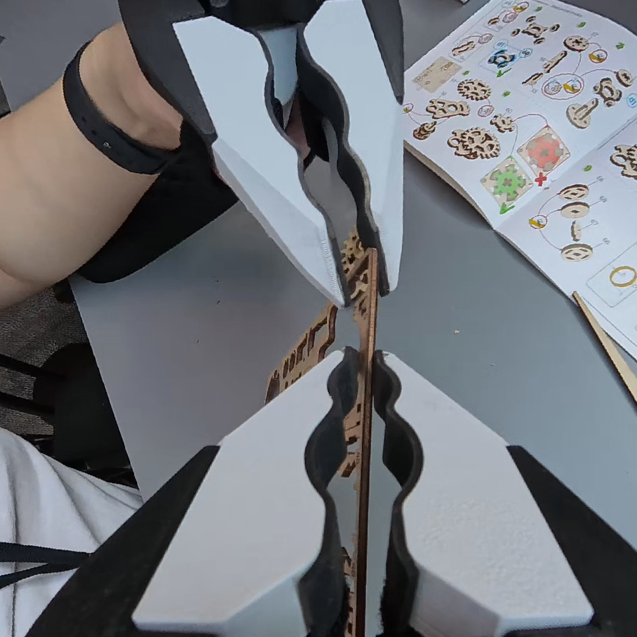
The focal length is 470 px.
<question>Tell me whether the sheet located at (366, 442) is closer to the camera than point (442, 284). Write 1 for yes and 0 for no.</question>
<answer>1</answer>
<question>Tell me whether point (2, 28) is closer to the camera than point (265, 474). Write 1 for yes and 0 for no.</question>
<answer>0</answer>
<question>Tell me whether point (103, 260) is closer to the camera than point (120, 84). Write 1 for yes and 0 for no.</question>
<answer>0</answer>
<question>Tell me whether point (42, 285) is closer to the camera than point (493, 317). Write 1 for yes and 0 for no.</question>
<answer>0</answer>
